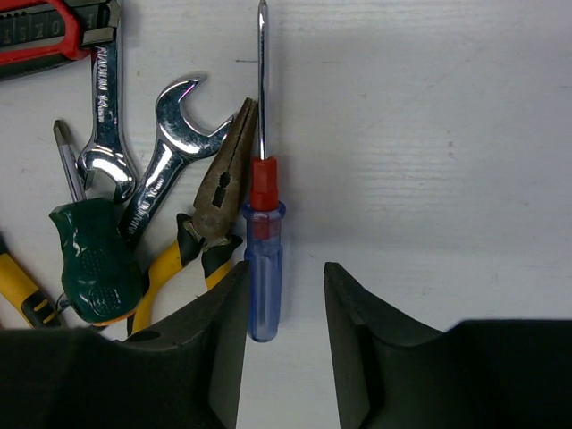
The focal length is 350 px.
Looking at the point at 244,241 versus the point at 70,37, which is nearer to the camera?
the point at 70,37

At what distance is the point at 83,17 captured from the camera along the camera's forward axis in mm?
133

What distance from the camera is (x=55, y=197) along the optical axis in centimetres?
18.0

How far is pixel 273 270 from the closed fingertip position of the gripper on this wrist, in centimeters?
2.5

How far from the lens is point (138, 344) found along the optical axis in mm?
67

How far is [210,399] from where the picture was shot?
0.08 meters

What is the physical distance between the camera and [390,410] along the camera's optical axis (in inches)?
2.37

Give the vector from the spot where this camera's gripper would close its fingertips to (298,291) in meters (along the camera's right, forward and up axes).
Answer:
(0.006, 0.045, -0.018)

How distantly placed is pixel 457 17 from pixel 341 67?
0.153 ft

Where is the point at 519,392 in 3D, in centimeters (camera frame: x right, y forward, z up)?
(2.0, 3.0, -1.5)

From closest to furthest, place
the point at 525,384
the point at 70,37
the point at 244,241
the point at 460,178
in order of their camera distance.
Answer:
the point at 525,384 < the point at 70,37 < the point at 460,178 < the point at 244,241

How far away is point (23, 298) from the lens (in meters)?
0.19

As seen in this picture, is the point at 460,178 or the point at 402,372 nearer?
the point at 402,372

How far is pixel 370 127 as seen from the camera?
0.15 m

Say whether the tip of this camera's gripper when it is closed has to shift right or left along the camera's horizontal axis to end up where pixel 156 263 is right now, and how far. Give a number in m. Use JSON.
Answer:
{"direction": "left", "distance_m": 0.066}

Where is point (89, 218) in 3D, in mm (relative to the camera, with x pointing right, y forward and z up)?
(-91, 159, -1)

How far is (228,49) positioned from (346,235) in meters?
0.10

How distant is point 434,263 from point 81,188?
18.1 centimetres

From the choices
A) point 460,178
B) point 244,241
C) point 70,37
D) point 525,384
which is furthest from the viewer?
point 244,241

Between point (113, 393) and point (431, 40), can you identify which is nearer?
point (113, 393)

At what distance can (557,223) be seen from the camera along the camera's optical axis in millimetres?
165

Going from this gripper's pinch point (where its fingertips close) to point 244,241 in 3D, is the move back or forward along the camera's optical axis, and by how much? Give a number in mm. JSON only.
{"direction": "forward", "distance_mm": 32}

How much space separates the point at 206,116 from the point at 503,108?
0.13 meters

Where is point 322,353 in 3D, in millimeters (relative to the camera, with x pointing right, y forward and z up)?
(19, 211, -82)

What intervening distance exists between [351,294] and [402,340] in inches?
1.46

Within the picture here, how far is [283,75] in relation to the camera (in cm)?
14.7

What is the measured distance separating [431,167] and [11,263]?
22.6cm
